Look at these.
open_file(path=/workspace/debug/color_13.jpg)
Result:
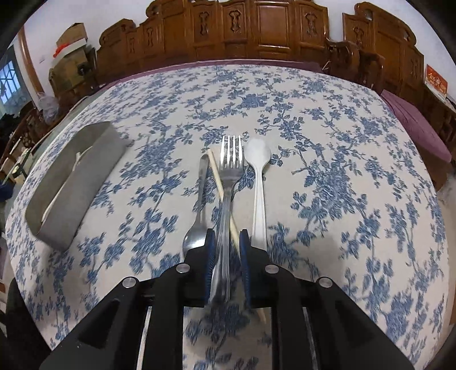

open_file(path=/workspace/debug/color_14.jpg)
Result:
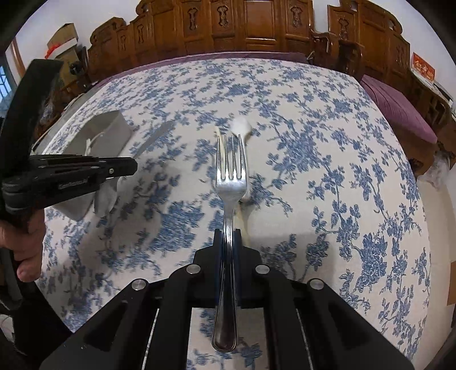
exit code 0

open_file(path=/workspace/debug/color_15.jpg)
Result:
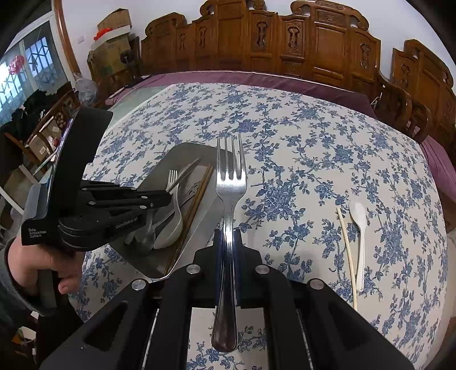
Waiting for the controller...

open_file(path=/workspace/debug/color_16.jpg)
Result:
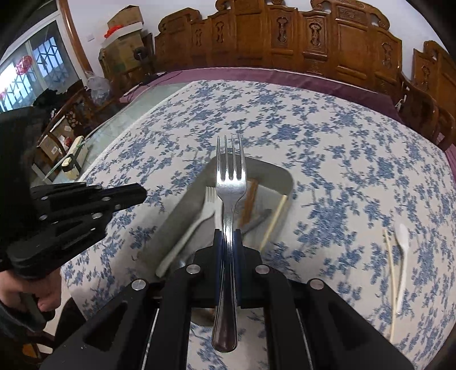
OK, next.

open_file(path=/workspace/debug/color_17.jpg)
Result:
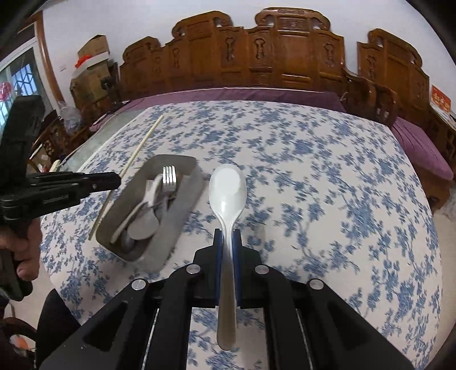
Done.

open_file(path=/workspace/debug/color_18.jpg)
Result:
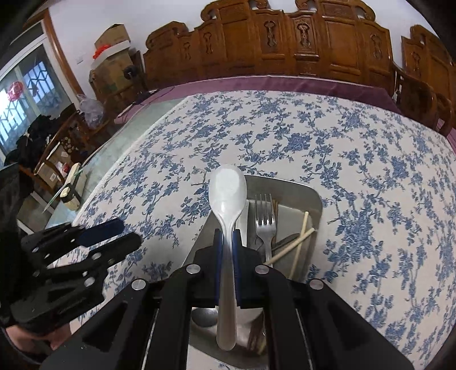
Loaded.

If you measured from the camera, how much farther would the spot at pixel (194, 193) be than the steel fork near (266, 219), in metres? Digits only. 0.074
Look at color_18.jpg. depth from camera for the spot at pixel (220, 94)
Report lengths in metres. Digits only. 0.566
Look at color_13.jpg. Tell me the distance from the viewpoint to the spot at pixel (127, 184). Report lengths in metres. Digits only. 0.203
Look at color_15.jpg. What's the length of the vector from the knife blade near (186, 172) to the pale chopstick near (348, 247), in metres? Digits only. 0.294
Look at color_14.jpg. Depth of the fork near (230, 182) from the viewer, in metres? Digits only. 0.145
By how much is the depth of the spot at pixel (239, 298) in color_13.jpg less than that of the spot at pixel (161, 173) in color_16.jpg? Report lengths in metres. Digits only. 0.212
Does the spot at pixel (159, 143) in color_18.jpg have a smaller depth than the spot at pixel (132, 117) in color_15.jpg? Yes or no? Yes
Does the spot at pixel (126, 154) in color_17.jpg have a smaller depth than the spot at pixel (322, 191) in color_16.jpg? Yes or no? No
